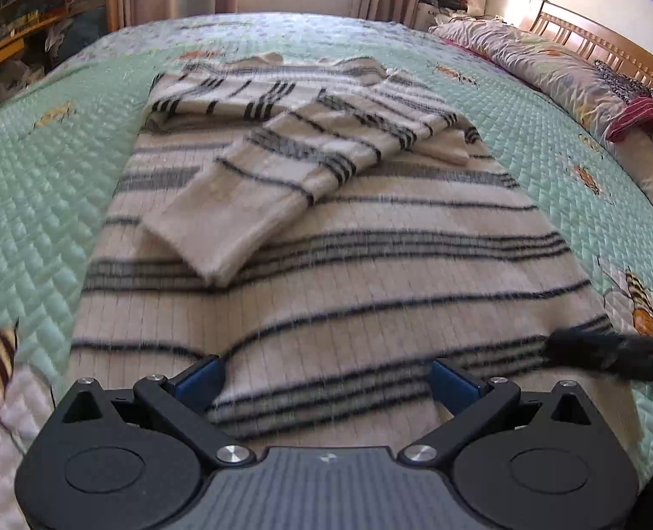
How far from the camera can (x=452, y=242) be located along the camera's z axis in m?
0.21

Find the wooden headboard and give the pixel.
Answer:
(601,38)

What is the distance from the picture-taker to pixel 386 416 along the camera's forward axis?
13.4cm

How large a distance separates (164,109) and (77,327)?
0.24m

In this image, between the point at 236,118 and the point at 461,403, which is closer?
the point at 461,403

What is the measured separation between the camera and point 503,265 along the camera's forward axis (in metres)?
0.21

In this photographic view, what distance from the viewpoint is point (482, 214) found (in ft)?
0.79

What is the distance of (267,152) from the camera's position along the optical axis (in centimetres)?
23.6

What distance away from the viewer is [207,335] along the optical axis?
5.76 inches

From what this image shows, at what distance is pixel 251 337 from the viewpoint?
149mm

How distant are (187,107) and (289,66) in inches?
9.02

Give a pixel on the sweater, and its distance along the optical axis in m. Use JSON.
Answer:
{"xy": [367, 264], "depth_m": 0.185}

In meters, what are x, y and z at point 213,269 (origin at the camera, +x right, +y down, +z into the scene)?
(-0.060, 0.002, 0.162)

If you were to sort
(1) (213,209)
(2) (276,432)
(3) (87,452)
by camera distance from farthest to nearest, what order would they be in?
(1) (213,209), (2) (276,432), (3) (87,452)

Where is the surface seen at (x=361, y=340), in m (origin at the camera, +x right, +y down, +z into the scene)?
(0.017, 0.037, 0.155)

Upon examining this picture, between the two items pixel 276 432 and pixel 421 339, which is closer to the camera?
pixel 276 432

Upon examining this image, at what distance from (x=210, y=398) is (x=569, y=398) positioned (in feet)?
0.43

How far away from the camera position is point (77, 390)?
0.07m

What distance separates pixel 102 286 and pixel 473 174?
0.32 metres
